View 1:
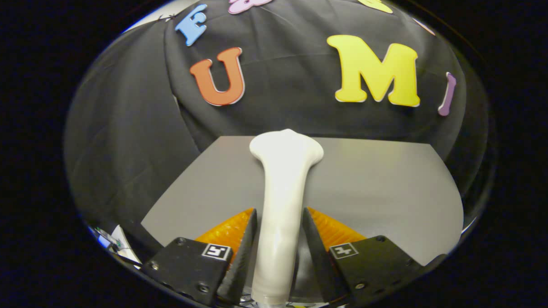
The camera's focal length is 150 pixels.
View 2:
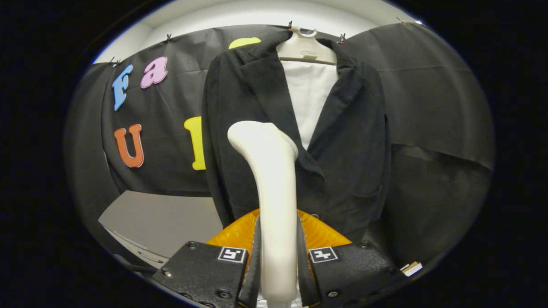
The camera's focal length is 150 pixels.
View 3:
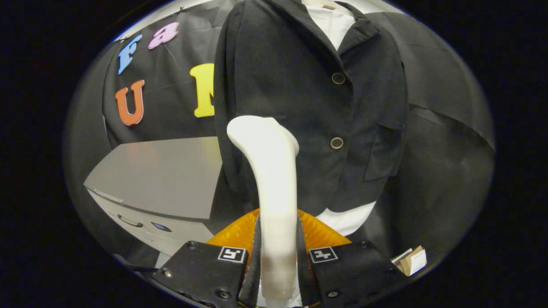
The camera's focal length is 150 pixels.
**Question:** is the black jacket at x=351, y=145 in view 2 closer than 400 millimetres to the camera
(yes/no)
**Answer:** yes

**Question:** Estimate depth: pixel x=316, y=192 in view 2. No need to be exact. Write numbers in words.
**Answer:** two hundred sixty millimetres

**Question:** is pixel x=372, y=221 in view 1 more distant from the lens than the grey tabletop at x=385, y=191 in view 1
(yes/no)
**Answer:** no

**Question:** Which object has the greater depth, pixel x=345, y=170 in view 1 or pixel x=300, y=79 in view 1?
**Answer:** pixel x=300, y=79 in view 1

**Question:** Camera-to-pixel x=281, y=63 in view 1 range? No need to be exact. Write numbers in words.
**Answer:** four hundred fourteen millimetres

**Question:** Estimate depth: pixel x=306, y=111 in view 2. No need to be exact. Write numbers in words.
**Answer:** two hundred forty-one millimetres

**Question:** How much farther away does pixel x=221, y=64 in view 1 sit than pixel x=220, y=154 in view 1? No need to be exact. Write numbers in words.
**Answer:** one hundred seventy-three millimetres

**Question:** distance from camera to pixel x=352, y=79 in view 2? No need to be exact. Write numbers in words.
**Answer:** two hundred nineteen millimetres

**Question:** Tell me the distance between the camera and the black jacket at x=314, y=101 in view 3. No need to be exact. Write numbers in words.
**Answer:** two hundred four millimetres

